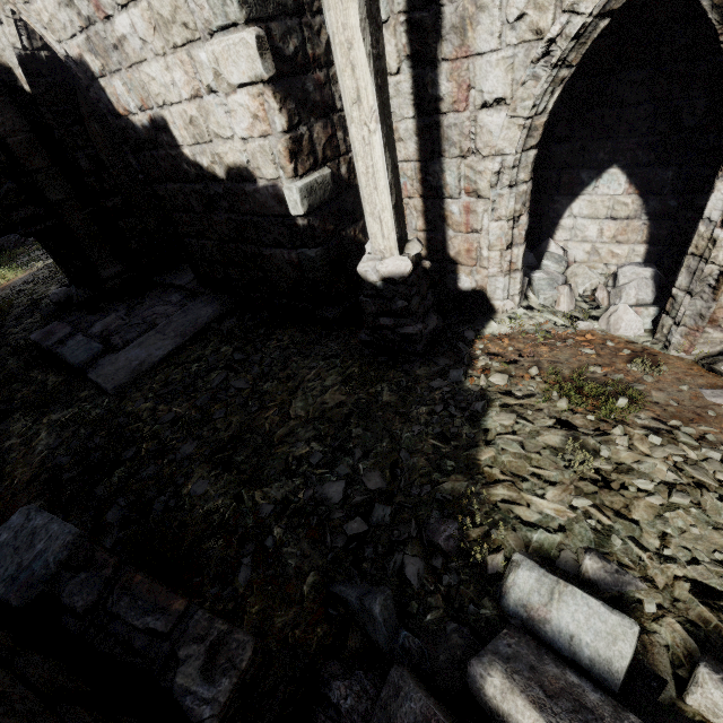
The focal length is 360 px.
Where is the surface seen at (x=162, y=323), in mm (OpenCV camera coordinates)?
(-3301, -626, 5984)

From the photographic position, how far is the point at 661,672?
1.68m

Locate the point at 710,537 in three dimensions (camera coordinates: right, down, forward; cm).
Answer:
(201, 101, 208)

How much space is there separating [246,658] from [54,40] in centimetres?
692

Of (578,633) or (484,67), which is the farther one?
(484,67)

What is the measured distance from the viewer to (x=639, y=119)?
5215 millimetres

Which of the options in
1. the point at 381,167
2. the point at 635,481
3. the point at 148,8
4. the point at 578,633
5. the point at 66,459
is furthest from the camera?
the point at 66,459

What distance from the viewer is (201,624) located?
142cm

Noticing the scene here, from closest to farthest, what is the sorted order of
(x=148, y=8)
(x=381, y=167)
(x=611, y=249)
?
(x=381, y=167) → (x=148, y=8) → (x=611, y=249)

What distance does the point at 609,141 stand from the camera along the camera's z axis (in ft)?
18.2

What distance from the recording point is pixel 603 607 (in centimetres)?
179

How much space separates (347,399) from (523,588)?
7.17ft

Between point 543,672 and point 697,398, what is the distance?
9.19 feet

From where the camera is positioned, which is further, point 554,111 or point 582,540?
point 554,111

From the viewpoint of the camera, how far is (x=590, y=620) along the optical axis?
5.85ft

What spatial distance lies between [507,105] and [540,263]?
3.26 metres

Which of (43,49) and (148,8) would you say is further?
(43,49)

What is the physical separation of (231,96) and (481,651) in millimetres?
4835

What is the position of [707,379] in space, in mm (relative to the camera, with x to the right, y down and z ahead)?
(3246, 164, 3389)

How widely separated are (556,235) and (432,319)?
4.44 meters

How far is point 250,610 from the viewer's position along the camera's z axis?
7.68 ft

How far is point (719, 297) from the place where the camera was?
3309 mm

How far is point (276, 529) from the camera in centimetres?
275
